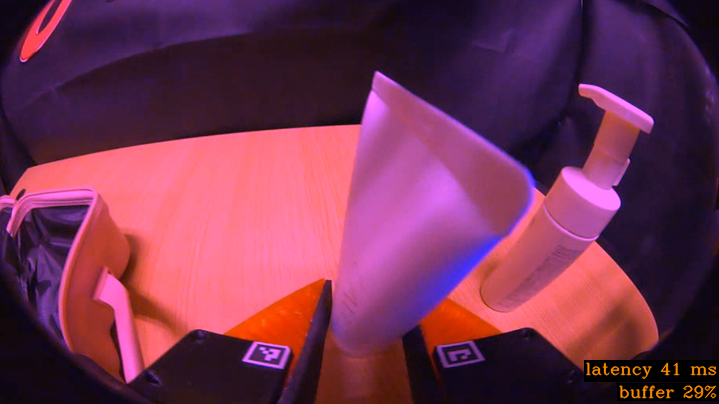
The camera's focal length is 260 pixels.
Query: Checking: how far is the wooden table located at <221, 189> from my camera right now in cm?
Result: 26.1 centimetres
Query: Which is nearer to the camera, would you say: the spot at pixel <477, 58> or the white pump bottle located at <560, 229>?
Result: the white pump bottle located at <560, 229>
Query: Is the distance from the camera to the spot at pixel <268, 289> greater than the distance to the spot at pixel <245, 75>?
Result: no
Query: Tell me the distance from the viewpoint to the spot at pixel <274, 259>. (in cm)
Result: 19.8 centimetres
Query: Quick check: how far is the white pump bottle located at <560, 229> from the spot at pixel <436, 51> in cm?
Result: 38.2 centimetres
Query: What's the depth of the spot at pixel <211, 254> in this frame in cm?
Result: 19.1 centimetres
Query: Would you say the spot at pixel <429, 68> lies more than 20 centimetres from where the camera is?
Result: yes
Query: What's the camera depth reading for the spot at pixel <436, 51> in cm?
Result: 33.0 centimetres
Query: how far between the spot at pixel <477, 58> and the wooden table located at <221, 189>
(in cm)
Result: 47.3 centimetres
